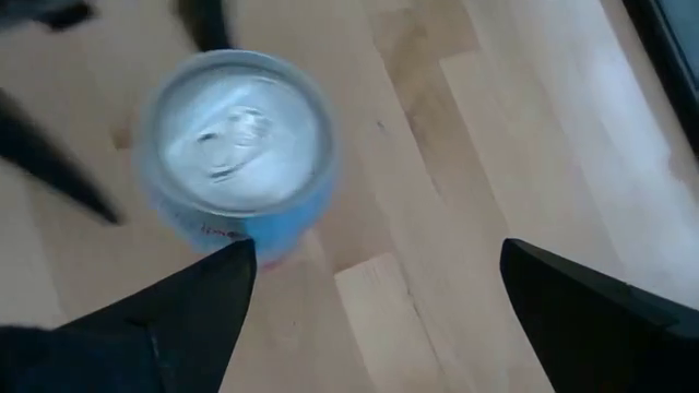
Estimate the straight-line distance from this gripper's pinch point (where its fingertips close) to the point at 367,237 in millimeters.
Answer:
132

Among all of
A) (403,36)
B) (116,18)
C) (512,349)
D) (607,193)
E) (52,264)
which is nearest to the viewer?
(52,264)

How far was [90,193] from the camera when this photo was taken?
0.140 metres

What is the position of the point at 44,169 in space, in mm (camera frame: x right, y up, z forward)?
(-112, 9, 130)

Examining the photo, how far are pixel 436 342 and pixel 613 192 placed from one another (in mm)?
212

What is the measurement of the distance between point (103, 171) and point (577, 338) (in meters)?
0.234

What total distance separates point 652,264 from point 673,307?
0.319 metres

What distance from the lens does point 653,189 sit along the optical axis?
32.4 cm

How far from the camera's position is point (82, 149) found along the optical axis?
20.3cm

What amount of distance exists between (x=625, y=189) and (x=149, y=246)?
0.379 metres

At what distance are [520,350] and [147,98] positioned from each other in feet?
0.999

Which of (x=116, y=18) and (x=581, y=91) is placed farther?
(x=581, y=91)

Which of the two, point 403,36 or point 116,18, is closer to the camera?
point 116,18

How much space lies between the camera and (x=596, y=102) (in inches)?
12.77

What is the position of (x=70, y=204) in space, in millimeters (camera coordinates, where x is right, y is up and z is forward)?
(-155, -5, 197)

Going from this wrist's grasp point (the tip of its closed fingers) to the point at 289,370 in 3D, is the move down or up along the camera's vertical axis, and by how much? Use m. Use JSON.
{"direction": "down", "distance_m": 0.086}

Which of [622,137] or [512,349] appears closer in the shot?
[512,349]

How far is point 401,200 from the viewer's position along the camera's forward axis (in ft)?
0.829

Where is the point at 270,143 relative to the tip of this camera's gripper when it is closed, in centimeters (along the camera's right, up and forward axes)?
(-3.6, 3.5, 0.7)

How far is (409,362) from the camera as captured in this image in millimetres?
233

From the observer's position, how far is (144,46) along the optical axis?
22.3 centimetres

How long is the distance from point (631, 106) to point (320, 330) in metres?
0.352

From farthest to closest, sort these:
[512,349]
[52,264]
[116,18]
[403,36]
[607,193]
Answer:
[607,193], [403,36], [512,349], [116,18], [52,264]

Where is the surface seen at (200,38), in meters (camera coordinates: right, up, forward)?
(-0.070, 0.074, 0.168)

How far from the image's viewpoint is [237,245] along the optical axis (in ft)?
0.325

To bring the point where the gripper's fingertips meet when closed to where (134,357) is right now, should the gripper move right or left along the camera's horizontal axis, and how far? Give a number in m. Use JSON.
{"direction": "left", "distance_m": 0.044}

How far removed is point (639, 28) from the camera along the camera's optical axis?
35.5 cm
